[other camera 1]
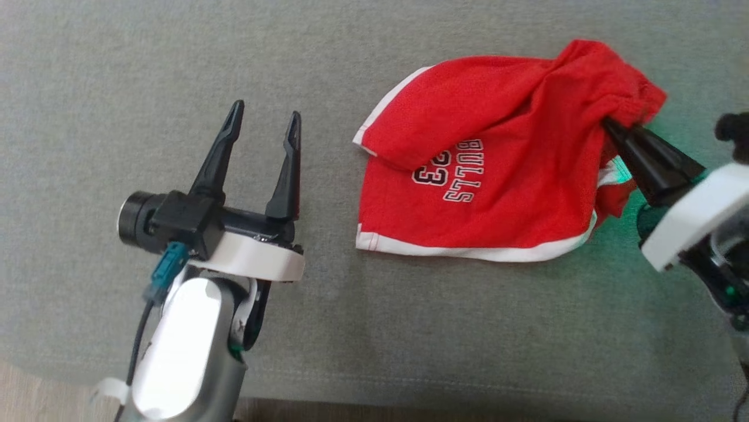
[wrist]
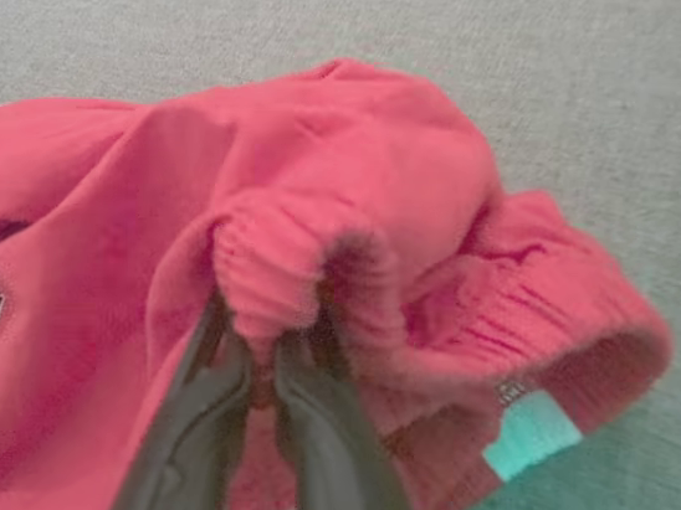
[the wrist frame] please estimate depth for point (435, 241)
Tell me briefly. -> Along the camera's viewing axis, point (435, 241) is 0.106 metres out.
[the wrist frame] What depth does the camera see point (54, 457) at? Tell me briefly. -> Point (54, 457) is at a depth of 0.145 metres.
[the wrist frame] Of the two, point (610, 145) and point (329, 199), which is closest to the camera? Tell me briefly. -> In the comparison between point (610, 145) and point (329, 199), the closer to the camera is point (329, 199).
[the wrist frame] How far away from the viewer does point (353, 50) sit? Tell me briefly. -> Looking through the camera, point (353, 50) is about 0.229 metres away.
